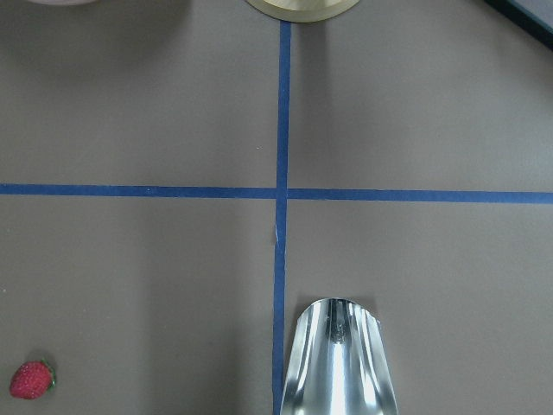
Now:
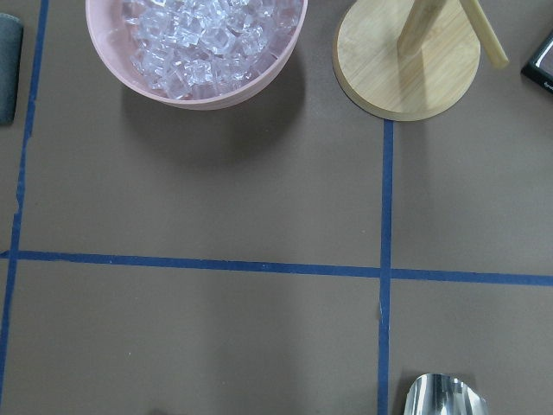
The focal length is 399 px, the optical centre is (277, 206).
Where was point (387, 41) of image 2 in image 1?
out of view
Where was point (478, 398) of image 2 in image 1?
[375, 321]
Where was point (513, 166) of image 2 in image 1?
[422, 72]
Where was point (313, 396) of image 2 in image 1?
[205, 327]
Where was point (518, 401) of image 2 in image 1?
[419, 323]
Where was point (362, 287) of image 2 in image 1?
[256, 209]
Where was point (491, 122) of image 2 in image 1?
[399, 22]
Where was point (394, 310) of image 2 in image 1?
[291, 233]
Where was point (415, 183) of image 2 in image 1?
[314, 93]
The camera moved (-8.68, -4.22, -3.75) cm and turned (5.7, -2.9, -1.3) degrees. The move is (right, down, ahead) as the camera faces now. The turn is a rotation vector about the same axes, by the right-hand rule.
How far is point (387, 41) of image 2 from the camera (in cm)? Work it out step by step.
In image 1: out of view, so can't triangulate
Depth ≈ 41.8 cm
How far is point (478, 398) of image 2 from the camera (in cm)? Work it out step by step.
In image 1: (375, 321)
Lens distortion: small
Corrected for the turn = (375, 321) rotated by (-5.7, 2.9, 1.3) degrees = (397, 370)
Parallax in x = 397 - 478 = -81 px
Pixels from centre = 397 - 277 = 120 px
Depth = (focal length * move right - pixels from centre * move ahead) / parallax = (399 * (-8.68) - 120 * (-3.75)) / (-81) = (-3463.32 - (-450)) / (-81) = -3013.32 / (-81) = 37.2 cm
